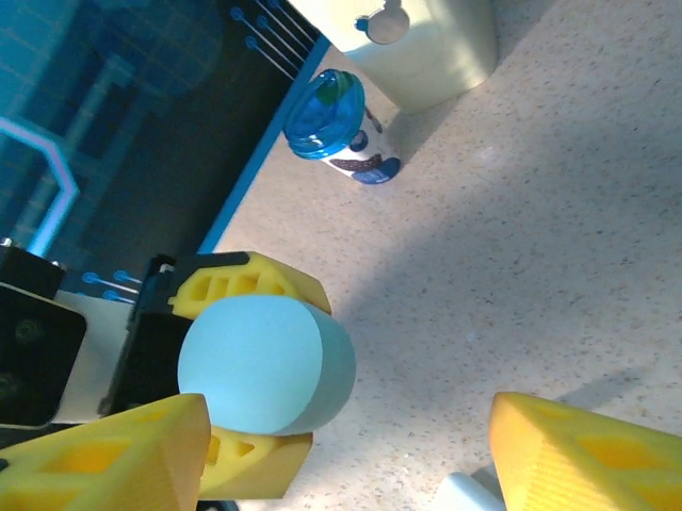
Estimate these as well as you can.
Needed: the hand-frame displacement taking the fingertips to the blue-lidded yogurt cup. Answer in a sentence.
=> It needs 0.5 inches left, 0.3 inches up and 13.6 inches forward.
